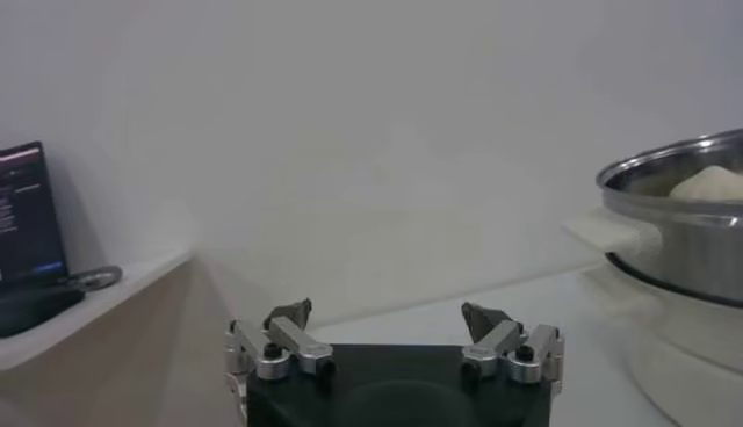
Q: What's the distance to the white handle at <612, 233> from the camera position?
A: Approximately 31.1 centimeters
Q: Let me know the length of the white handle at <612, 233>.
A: Approximately 8.3 centimeters
